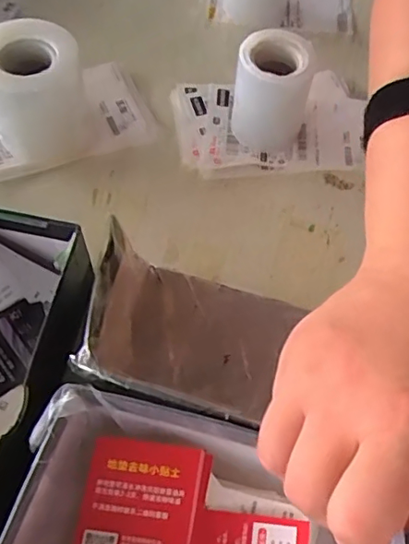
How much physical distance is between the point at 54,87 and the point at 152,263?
0.418 ft

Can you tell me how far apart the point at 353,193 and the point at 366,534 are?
291 mm

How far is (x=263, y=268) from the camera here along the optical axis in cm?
37.5

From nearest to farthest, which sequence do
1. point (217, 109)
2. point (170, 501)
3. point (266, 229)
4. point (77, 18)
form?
point (170, 501) → point (266, 229) → point (217, 109) → point (77, 18)

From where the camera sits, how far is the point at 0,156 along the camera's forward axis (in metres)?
0.408

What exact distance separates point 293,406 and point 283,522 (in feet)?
0.304

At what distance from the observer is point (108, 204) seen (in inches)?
15.62

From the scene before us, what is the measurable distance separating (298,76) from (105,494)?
28.5 centimetres

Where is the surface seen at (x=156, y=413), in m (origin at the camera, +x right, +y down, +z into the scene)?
(-0.023, 0.068, 0.264)

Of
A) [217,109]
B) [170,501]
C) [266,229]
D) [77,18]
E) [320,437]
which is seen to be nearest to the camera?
[320,437]

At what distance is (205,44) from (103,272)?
288 millimetres

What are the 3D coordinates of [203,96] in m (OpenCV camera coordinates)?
(0.000, -0.138, 0.445)

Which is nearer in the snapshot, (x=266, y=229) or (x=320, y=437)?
(x=320, y=437)

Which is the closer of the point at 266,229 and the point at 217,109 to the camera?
the point at 266,229

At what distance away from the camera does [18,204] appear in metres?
0.396

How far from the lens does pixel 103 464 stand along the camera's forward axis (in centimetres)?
27.3

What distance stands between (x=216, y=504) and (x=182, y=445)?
0.112 ft

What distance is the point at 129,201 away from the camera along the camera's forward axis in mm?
399

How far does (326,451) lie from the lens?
193 mm

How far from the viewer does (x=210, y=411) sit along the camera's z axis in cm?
26.7

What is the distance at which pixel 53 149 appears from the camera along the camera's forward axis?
40.3cm

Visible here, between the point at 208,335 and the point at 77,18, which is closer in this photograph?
the point at 208,335

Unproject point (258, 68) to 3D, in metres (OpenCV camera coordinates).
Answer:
(0.035, -0.133, 0.370)
